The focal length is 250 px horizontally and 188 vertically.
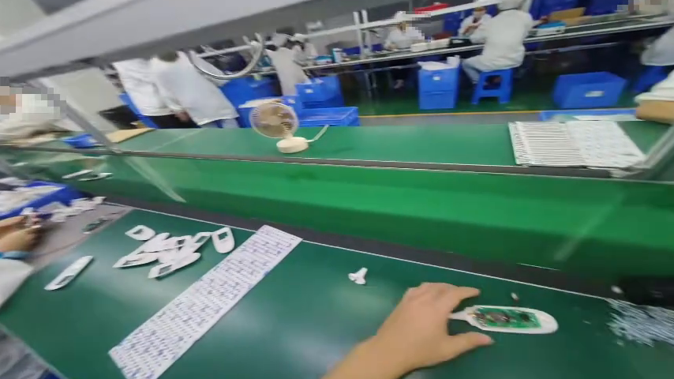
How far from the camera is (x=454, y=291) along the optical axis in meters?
0.308

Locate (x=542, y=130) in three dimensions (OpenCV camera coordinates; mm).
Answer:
(633, -239, 699)

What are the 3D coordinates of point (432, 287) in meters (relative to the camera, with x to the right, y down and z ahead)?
(0.131, 0.175, 0.324)

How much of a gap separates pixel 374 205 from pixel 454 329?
384mm

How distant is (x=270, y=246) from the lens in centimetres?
52.7

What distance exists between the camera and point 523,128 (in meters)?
0.727

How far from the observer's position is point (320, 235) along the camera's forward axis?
636 mm

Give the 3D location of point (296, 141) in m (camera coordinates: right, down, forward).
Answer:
(-0.146, -0.236, 0.937)

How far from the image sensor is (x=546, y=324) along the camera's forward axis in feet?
0.939

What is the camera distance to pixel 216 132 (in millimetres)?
1799

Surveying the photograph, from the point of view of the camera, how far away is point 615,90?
2.200 m

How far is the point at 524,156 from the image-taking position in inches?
23.51

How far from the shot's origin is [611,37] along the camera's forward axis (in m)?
2.275
